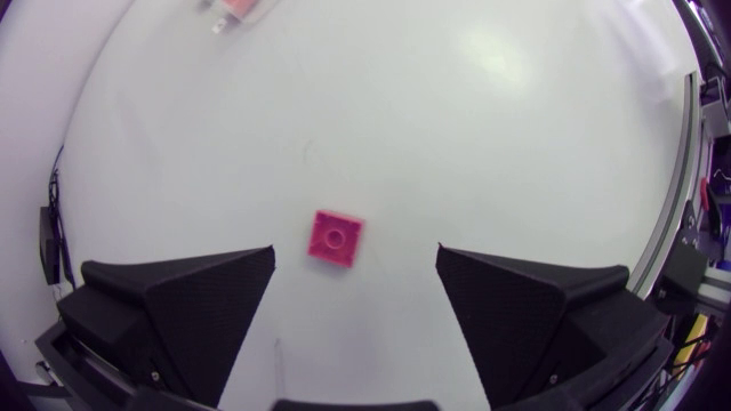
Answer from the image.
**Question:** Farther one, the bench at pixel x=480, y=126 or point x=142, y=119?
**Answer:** Probably point x=142, y=119.

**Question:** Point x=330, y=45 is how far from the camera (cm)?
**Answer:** I'd say 19.3 centimetres.

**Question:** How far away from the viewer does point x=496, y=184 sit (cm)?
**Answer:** I'd estimate 16.9 centimetres.

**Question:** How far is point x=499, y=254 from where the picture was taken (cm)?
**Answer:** I'd say 16.7 centimetres.

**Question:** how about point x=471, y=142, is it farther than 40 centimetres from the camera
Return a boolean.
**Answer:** false

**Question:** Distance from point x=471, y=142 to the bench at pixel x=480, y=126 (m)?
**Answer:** That's roughly 0.015 metres.

